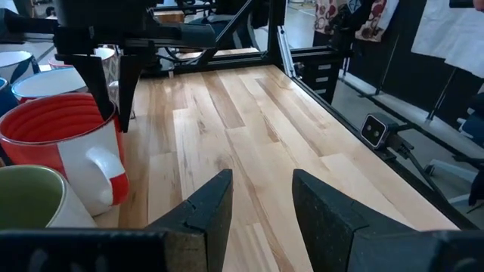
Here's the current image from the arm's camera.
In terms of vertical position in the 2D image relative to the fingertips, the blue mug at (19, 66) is further up.
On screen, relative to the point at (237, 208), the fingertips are higher.
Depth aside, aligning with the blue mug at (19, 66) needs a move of 308 mm to the left and 35 mm up.
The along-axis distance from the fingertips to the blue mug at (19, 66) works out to 236 mm.
